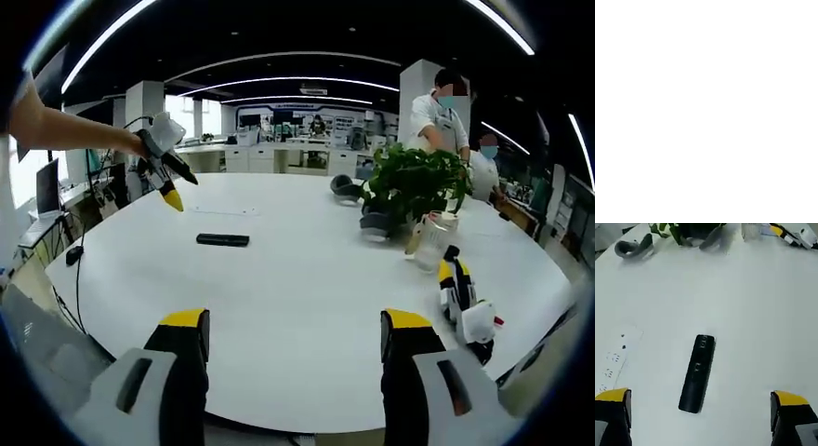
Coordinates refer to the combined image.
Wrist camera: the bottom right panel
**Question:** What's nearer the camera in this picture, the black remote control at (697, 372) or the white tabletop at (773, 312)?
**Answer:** the black remote control

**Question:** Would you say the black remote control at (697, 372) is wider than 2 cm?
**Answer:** yes

